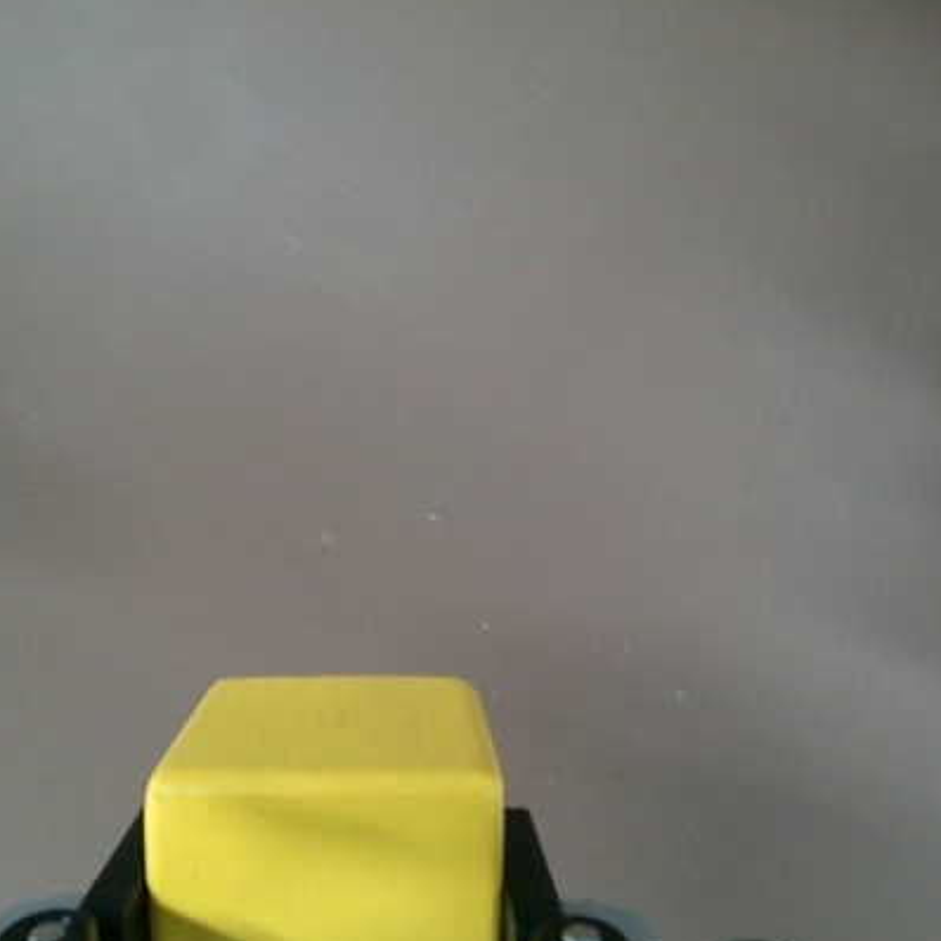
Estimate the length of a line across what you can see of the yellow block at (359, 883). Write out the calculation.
Real size ~ 5.0 cm
Edge pixels: (150, 883), (500, 883)
Apparent size = 500 - 150 = 350 px
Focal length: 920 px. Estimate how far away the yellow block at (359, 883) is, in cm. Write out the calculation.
Depth = focal length * real size / apparent size = 920 * 5.0 / 350 = 13.1 cm
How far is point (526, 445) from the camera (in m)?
0.44
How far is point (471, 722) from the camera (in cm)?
15.1
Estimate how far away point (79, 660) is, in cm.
47.6
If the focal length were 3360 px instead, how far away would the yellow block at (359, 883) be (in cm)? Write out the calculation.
Depth = focal length * real size / apparent size = 3360 * 5.0 / 350 = 48.0 cm
